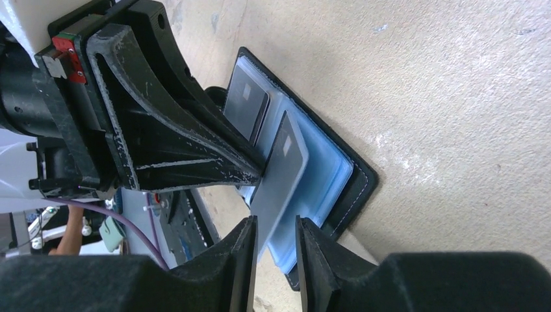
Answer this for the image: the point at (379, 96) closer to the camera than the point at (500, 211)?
no

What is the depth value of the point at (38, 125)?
Estimated at 150 millimetres.

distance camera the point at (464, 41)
It's about 103 millimetres away.

